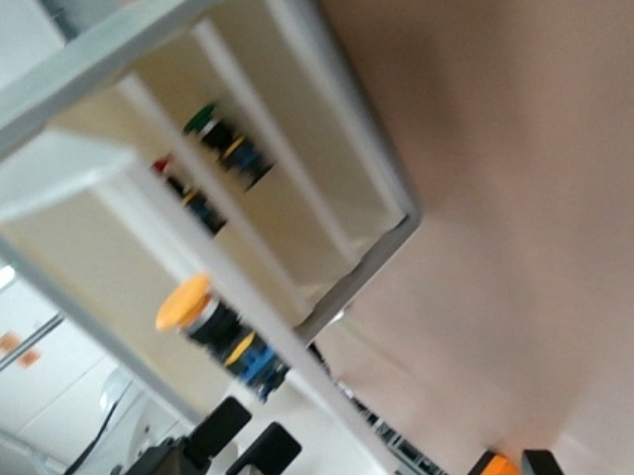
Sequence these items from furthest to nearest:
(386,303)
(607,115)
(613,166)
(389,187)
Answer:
(386,303) → (389,187) → (613,166) → (607,115)

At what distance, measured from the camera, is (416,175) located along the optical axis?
1.744 ft

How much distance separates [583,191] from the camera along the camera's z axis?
1.233 ft

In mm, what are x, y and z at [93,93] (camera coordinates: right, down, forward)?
(-142, -92, 396)

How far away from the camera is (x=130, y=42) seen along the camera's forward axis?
0.397 m

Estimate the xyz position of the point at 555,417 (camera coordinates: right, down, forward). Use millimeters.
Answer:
(291, 220, 669)

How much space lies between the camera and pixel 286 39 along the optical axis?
0.486m

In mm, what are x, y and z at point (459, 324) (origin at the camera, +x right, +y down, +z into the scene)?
(176, 108, 696)

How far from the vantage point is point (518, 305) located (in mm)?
554

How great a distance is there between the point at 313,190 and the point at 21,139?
218 millimetres

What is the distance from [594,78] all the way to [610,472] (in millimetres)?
553

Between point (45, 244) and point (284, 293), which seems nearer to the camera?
point (45, 244)

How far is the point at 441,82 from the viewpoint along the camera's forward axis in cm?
41.4

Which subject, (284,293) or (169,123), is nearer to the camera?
(169,123)

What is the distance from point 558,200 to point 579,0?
0.506ft

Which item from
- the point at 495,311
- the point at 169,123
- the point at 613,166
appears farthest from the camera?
the point at 495,311

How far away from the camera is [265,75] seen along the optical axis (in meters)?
0.524

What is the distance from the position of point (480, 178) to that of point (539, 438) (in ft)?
1.573

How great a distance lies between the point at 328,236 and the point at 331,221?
0.072 feet

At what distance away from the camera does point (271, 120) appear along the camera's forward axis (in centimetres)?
46.9

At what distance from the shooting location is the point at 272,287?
1.712 ft

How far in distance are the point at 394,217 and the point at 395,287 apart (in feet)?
0.730
